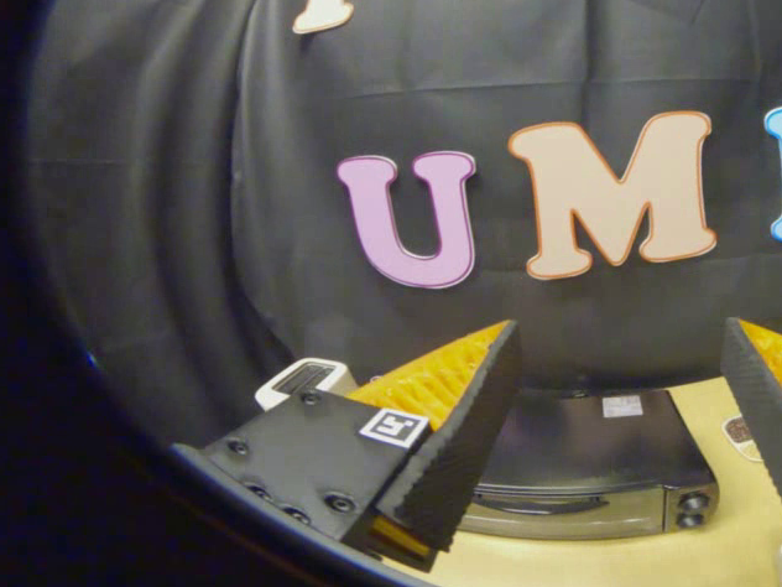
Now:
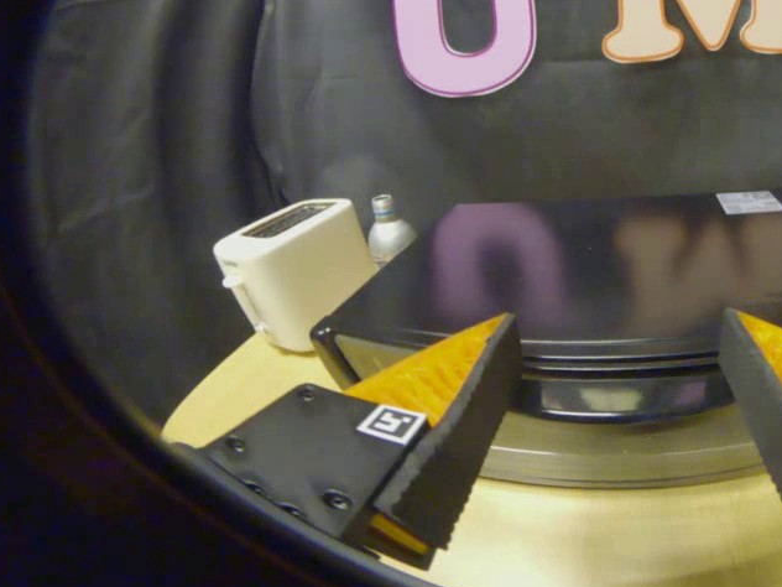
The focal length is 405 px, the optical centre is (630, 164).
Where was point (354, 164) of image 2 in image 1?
[335, 322]
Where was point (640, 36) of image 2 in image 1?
[556, 260]
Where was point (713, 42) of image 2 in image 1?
[616, 259]
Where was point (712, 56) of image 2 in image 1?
[616, 267]
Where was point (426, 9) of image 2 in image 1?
[380, 214]
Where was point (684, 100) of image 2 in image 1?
[596, 295]
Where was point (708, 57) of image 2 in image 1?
[613, 268]
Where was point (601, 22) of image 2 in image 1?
[526, 243]
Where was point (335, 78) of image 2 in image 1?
[310, 256]
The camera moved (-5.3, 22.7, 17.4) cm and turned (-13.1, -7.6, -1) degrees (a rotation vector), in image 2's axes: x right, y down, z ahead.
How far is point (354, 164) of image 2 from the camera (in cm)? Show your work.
Same point in image 1: (335, 322)
Lens distortion: too large to triangulate
Depth by eye ≈ 61.0 cm
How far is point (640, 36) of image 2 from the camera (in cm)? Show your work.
Same point in image 1: (556, 260)
Lens distortion: too large to triangulate
Depth by eye ≈ 55.9 cm
